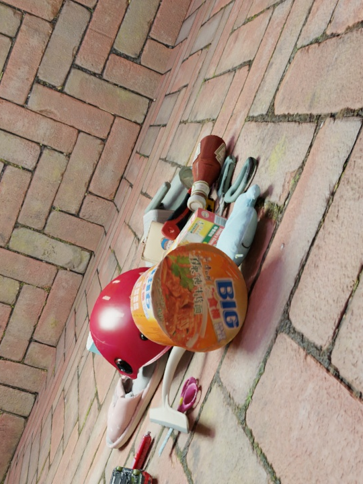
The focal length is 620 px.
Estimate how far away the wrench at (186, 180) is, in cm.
120.1
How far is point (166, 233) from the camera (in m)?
1.22
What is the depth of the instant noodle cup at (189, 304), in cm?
88.2
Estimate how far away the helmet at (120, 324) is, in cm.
112.1
